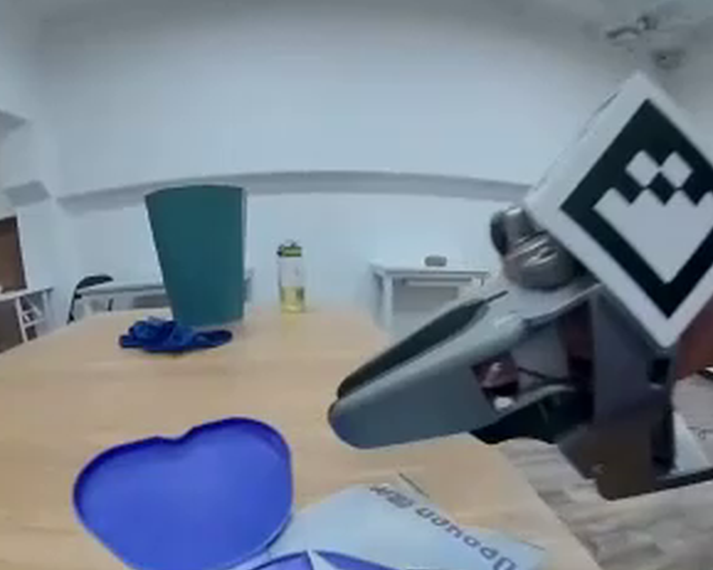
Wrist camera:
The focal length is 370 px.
Question: Give the depth of point (494, 77) relative to the camera.
Answer: 310.3cm

Question: From point (595, 206), how far is point (600, 549)?
Answer: 140.9cm

Question: Which is closer: point (600, 549), point (595, 206)?
Answer: point (595, 206)

Question: Does point (233, 134) appear deeper in the image than point (250, 524)? Return a boolean.
Answer: true

Question: I'd like to know how much farther point (415, 504) is than point (600, 472) from where the camera is.
Answer: 5.0cm

Question: Give me the direct distance from point (415, 504) to point (600, 472).
Answer: 9.5cm

Question: Determine the distance from point (494, 77) to point (233, 134).
Answer: 218.2cm

